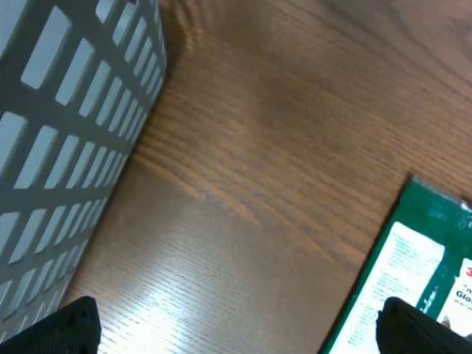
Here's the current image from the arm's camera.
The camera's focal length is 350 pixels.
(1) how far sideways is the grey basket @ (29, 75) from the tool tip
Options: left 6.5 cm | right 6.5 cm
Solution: left 6.5 cm
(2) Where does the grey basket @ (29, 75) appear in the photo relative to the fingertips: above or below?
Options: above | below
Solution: above
